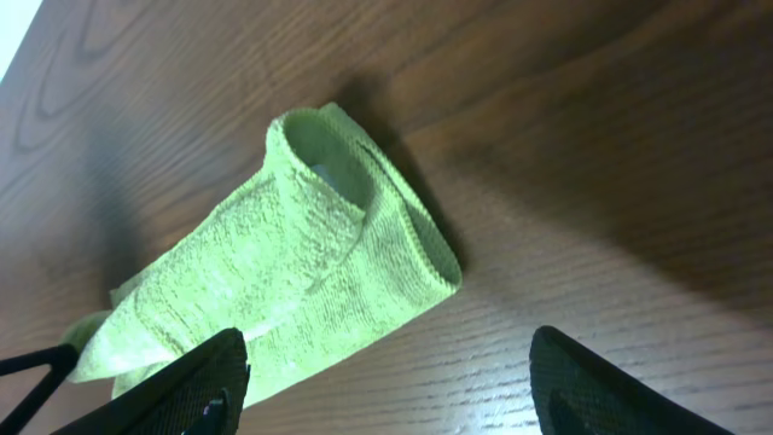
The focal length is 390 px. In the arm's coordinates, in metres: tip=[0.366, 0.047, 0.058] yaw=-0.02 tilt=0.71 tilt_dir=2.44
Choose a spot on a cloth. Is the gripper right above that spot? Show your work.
Cloth: at (315, 261)
Going straight down, the gripper lands at: (481, 305)
Gap right in the image ≈ -0.062 m
Gap up in the image ≈ 0.016 m
Image right, in the arm's axes = (cos(yaw), sin(yaw)) = (cos(-0.02), sin(-0.02)) = (1.000, -0.020)
Image up, in the arm's axes = (-sin(yaw), cos(yaw)) = (0.020, 1.000)
Move = gap right × image right + gap up × image up = -0.062 × (1.000, -0.020) + 0.016 × (0.020, 1.000) = (-0.062, 0.017) m
New position = tip + move = (0.366, 0.047) + (-0.062, 0.017) = (0.304, 0.064) m
Distance to move = √((-0.062)² + 0.017²) = 0.064 m
Lined up (within 0.02 m)? 0.064 ≥ 0.02, so no
